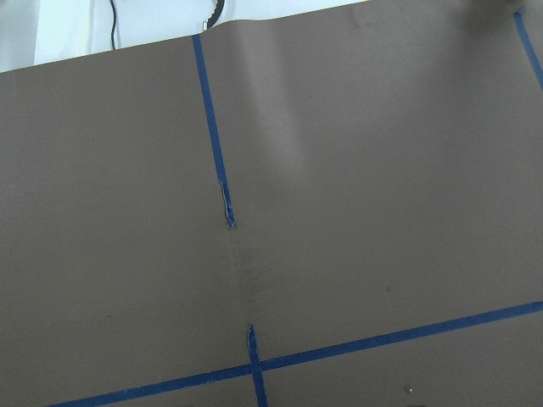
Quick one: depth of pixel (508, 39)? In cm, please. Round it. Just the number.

49

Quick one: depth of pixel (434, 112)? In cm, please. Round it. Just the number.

47

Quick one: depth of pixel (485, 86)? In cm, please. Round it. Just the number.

47

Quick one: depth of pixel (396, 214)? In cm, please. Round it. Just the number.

44

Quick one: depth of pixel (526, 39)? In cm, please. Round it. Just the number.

49

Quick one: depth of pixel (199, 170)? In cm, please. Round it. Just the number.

46

